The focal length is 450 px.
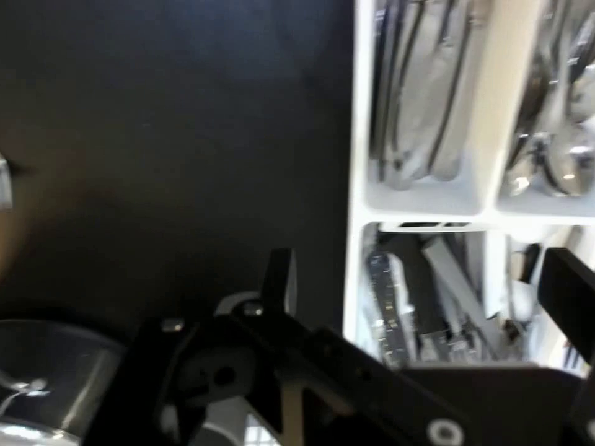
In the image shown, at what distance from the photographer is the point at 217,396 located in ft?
0.386

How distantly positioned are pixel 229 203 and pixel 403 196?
137 mm

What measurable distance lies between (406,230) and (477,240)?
0.075m

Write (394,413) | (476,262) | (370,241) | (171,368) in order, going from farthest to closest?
(476,262), (370,241), (171,368), (394,413)

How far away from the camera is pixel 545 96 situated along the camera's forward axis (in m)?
0.290

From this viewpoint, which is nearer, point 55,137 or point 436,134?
point 436,134

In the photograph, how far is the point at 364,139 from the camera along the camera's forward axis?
282 mm

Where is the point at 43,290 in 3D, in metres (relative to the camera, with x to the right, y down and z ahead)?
(-0.224, 0.060, 0.424)

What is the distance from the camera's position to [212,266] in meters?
0.403

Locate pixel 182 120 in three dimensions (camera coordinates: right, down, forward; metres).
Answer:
(-0.080, -0.072, 0.329)

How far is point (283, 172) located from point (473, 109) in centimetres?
14.5

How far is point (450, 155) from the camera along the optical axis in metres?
0.326

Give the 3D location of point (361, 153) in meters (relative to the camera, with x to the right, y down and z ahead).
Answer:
(0.041, -0.044, 0.288)

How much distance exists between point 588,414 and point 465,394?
22 mm

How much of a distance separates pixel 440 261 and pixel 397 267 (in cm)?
3.5

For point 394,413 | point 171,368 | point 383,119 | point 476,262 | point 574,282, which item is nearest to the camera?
point 394,413

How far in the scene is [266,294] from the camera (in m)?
0.128

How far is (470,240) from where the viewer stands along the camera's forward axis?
0.360 meters

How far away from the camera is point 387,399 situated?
75mm

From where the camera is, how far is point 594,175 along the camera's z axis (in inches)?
12.47

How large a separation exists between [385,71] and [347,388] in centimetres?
24.3

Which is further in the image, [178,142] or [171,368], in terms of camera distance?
[178,142]
